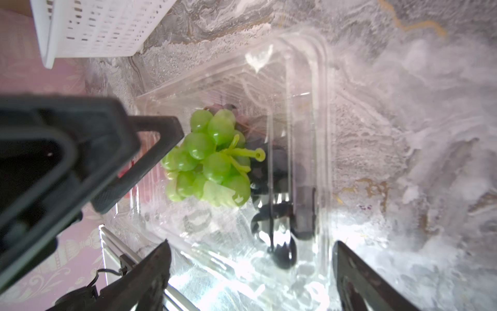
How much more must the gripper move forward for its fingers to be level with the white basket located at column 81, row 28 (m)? 0.163 metres
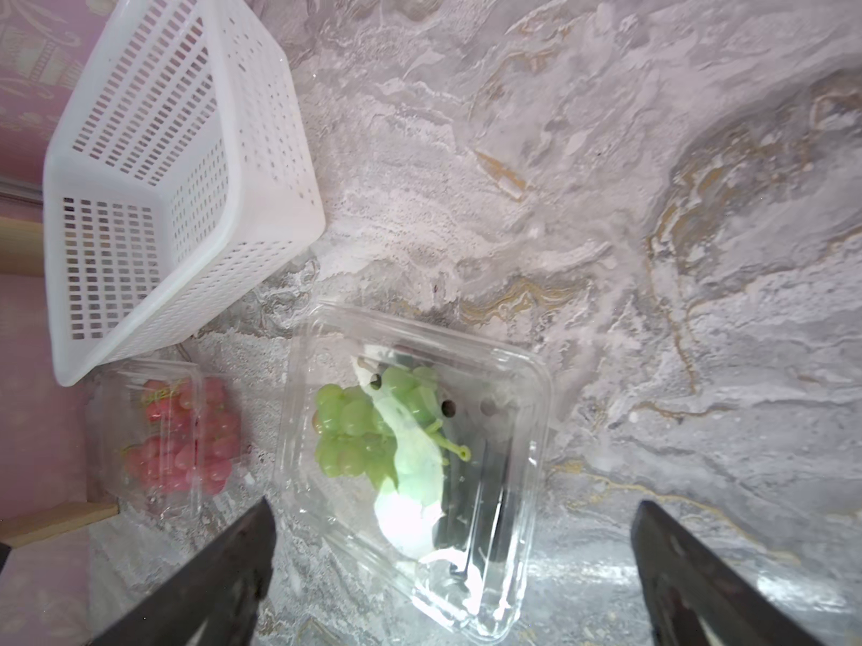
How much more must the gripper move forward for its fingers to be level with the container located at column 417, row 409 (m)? 0.099 metres
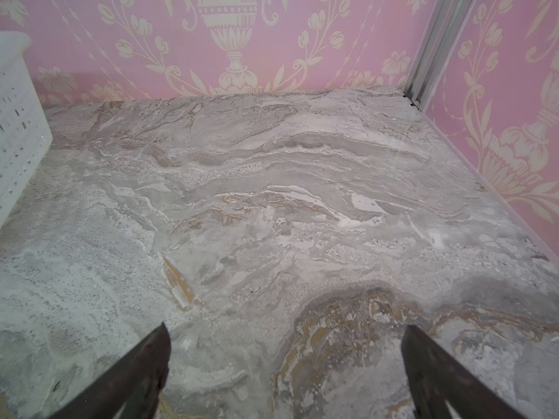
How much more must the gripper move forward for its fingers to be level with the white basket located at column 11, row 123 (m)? 0.170 metres
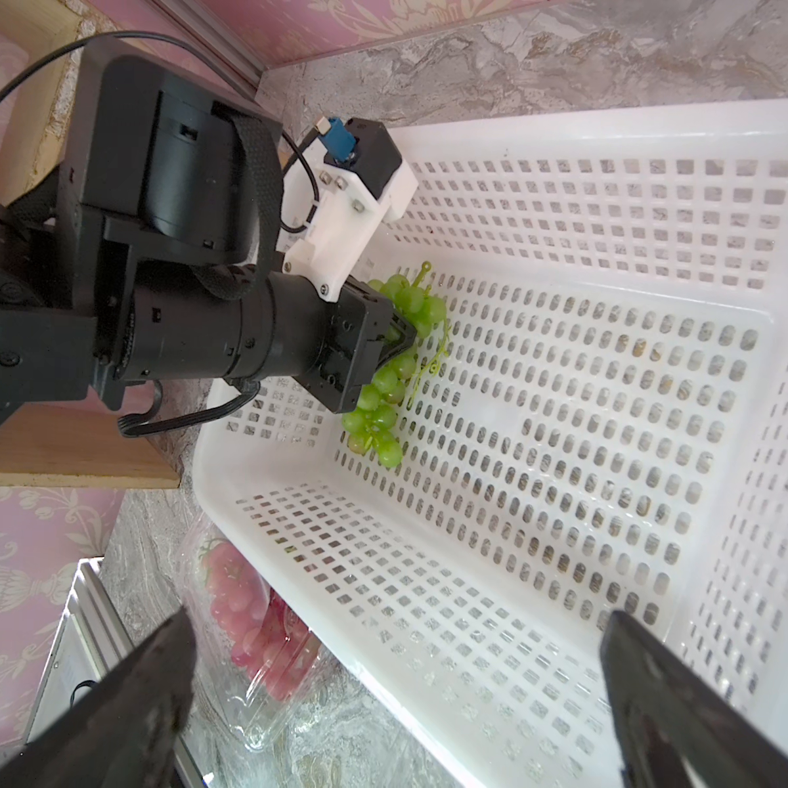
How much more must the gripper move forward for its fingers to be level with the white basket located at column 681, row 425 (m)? 0.146 metres
